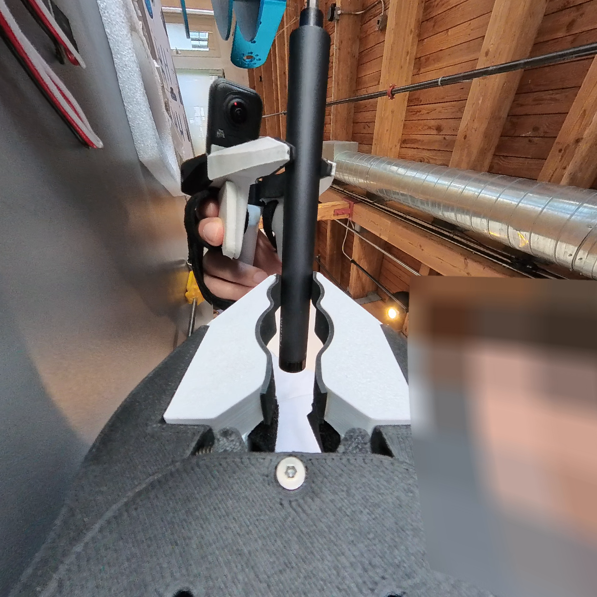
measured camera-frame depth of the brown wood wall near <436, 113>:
246 cm
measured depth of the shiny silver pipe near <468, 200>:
161 cm
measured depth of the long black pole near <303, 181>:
11 cm
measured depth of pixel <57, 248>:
7 cm
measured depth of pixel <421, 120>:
264 cm
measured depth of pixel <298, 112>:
10 cm
